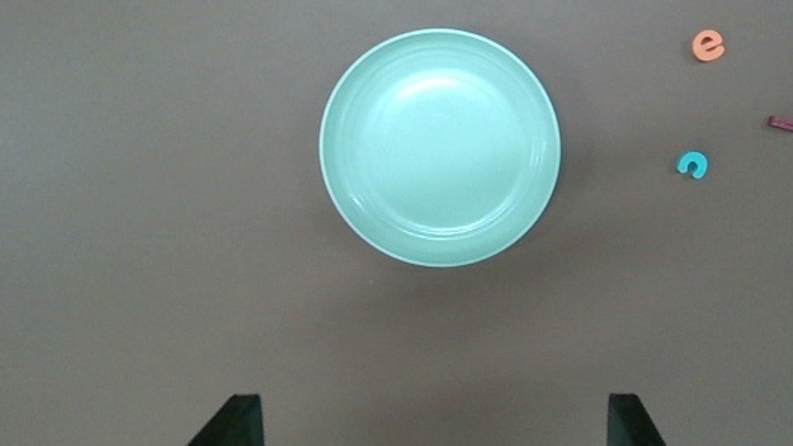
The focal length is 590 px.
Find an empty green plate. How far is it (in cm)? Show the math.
Pixel: (439, 145)
Edges: (354, 62), (525, 233)
Apparent size = √((525 - 354)² + (233 - 62)²) = 242 px
Actual size ≈ 19.8 cm
Distance = focal length × actual size / apparent size = 590 × 19.8 / 242 = 48.3 cm
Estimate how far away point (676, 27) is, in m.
0.485
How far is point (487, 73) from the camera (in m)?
0.482
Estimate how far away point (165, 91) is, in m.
0.492
